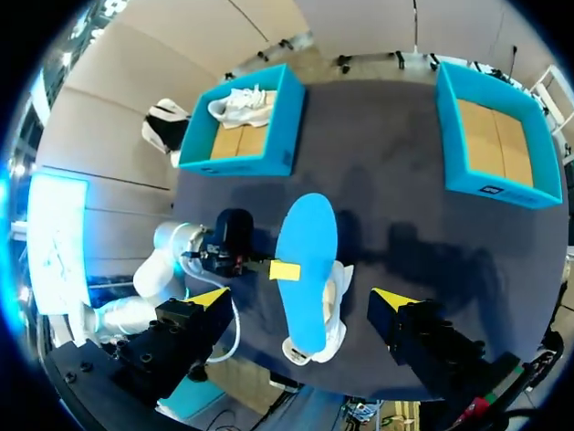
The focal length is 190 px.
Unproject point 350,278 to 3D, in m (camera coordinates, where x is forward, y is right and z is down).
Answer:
(0.420, 0.150, 0.150)

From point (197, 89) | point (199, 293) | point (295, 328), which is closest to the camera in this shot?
point (295, 328)

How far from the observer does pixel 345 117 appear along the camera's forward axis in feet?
1.53

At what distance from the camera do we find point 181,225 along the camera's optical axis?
0.37m

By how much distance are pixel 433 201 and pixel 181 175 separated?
3.113 feet

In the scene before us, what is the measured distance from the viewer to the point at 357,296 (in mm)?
415

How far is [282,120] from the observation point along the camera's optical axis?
440 millimetres

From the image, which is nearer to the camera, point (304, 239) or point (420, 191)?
point (304, 239)

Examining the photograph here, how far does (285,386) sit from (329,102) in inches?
59.22

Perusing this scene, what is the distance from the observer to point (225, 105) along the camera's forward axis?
53.9cm

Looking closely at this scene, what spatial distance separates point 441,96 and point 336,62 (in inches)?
58.70

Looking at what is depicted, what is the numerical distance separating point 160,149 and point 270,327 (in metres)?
1.75

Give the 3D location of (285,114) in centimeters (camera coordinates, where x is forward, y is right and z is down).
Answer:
(44.5, -0.8, -25.9)

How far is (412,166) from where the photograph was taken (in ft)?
1.25

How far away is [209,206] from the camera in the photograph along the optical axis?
66.4cm

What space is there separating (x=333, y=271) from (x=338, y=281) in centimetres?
2.8

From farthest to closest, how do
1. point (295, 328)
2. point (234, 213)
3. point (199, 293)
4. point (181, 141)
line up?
1. point (181, 141)
2. point (199, 293)
3. point (234, 213)
4. point (295, 328)

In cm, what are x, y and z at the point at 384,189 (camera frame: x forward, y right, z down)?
(41.0, 22.9, -6.3)

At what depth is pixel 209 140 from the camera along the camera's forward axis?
66.5cm

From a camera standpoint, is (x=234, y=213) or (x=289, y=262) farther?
(x=234, y=213)

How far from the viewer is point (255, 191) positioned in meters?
0.57

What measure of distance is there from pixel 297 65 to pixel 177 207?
174.7 centimetres

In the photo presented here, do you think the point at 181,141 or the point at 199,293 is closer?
the point at 199,293
